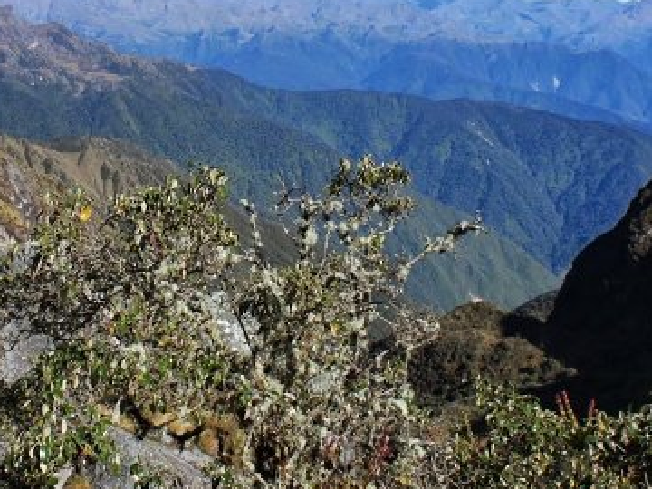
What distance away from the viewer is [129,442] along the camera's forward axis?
63.8ft

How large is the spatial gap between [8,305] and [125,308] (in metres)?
1.77

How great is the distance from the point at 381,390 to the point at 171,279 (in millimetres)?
2520

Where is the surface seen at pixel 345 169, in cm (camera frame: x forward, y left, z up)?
(1188, -22, 91)

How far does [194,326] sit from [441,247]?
10.3 ft

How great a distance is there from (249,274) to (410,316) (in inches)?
80.3

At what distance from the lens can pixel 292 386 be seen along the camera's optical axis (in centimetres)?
1033

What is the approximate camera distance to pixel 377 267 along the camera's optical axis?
11.4 m

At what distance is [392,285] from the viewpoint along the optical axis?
11392 mm

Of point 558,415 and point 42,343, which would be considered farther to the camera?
point 42,343

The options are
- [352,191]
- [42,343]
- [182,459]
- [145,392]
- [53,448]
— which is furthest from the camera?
[42,343]

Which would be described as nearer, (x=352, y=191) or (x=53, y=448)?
(x=53, y=448)

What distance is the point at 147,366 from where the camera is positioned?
9398mm

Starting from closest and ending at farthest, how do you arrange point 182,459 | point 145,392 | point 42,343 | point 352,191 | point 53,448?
point 53,448
point 145,392
point 352,191
point 182,459
point 42,343

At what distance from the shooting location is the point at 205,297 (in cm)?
1073

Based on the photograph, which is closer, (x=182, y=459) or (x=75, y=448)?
(x=75, y=448)

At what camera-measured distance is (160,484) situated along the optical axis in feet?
35.3

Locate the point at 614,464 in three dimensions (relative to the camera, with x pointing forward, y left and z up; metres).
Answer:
(10.13, -2.77, -2.12)

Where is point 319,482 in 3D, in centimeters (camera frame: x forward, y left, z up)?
(1003, 9, -235)

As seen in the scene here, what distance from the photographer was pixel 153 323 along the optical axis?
1001cm

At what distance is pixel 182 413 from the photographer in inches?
394

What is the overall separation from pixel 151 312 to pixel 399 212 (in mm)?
3310

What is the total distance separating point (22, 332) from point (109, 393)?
2016 millimetres
